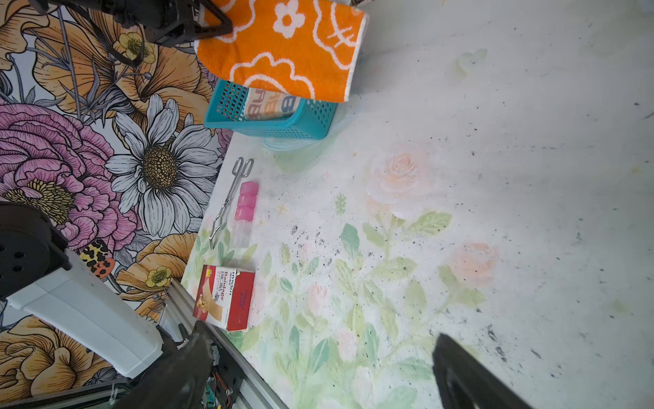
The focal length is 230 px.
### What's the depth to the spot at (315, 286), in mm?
Approximately 375 millimeters.

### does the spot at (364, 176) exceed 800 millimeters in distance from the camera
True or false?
False

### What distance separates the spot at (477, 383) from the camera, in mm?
Its depth is about 67 millimeters.

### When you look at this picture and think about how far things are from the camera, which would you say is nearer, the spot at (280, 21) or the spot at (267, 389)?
That's the spot at (280, 21).

